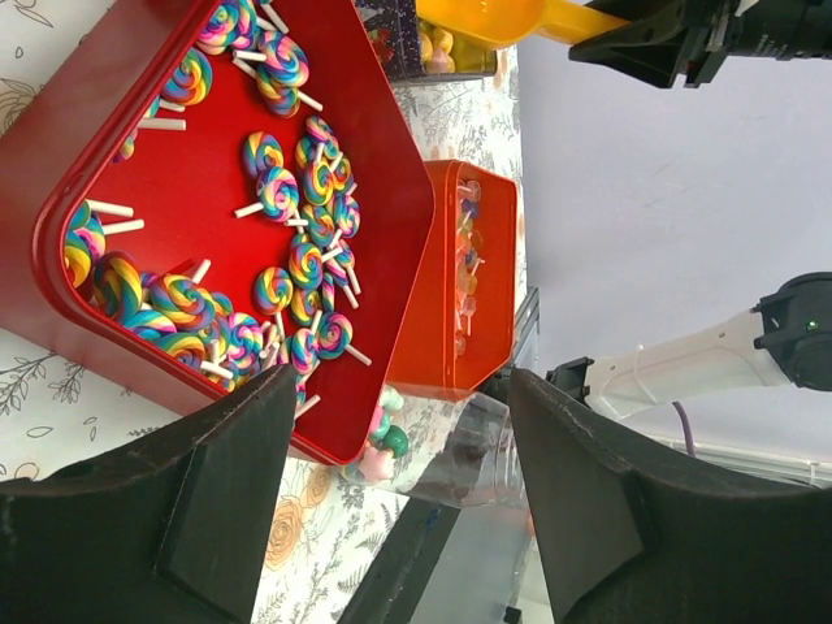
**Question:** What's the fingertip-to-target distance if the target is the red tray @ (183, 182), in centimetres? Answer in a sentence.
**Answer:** From the fingertips, the distance to the red tray @ (183, 182) comes to 14.2 cm.

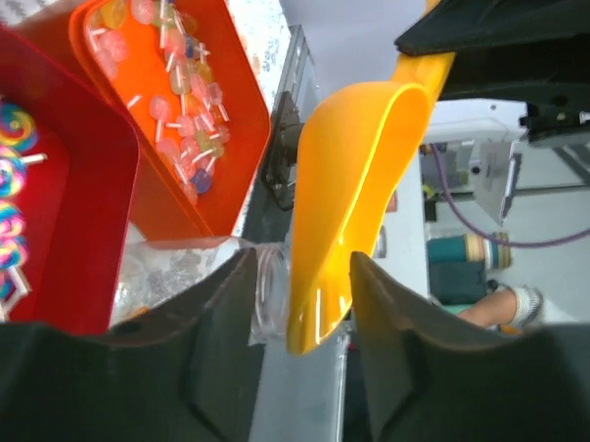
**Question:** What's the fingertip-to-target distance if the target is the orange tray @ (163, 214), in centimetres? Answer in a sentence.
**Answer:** From the fingertips, the distance to the orange tray @ (163, 214) comes to 16.4 cm.

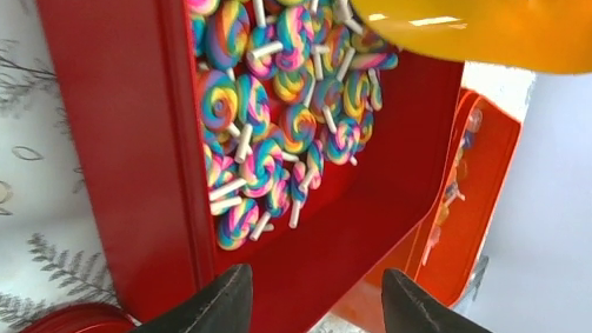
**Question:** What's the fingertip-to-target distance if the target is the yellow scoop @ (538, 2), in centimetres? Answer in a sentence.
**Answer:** From the fingertips, the distance to the yellow scoop @ (538, 2) comes to 14.5 cm.

